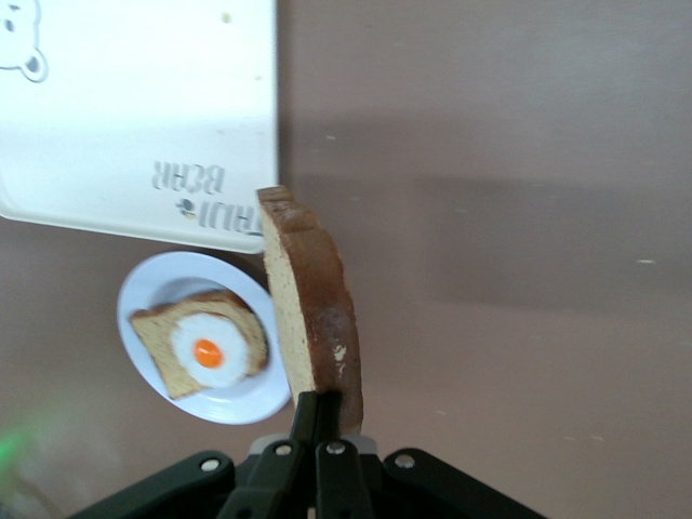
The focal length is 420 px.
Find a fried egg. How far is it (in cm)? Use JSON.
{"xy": [210, 346], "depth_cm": 44.8}
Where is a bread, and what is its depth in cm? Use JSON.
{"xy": [314, 305], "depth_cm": 14.5}
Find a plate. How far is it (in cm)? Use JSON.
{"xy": [171, 276], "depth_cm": 45.1}
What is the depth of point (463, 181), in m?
0.36
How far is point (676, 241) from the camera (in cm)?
34.0
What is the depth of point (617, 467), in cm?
42.9
